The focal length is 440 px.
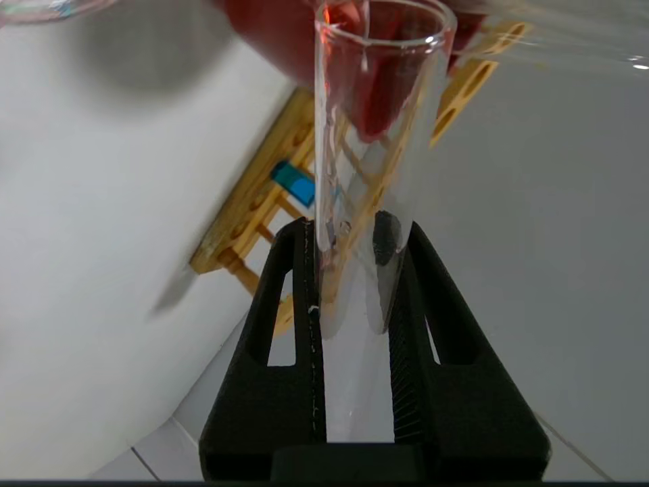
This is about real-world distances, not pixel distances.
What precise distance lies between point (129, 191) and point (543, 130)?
15.01 inches

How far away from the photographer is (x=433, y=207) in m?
0.48

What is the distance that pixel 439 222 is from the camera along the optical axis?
0.48 m

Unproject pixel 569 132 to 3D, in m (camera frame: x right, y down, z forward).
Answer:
(0.231, -0.104, 0.421)

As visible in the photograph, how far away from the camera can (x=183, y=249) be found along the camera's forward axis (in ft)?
1.05

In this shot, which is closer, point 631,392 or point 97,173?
point 97,173

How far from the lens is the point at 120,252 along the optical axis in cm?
25.6

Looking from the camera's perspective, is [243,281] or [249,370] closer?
[249,370]

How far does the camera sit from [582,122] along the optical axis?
416 millimetres

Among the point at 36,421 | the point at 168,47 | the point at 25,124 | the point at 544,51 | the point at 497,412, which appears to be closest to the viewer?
the point at 497,412

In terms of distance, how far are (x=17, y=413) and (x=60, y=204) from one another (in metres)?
0.19

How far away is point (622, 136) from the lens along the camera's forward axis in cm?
40.5

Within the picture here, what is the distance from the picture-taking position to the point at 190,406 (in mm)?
657

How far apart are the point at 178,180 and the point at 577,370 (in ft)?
1.38

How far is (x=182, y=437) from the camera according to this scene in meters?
0.66

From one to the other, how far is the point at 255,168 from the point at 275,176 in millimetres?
15

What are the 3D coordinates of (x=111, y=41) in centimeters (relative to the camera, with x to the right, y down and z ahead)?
(-7.8, -7.3, 15.8)

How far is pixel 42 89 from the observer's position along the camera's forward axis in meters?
0.15

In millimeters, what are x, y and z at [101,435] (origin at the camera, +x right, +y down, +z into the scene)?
(-246, 211, 472)

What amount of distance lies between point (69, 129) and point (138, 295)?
0.552 ft

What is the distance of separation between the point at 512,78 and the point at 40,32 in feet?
1.36

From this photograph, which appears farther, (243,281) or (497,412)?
(243,281)

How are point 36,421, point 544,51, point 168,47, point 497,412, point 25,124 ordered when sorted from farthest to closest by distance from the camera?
1. point 544,51
2. point 36,421
3. point 168,47
4. point 25,124
5. point 497,412
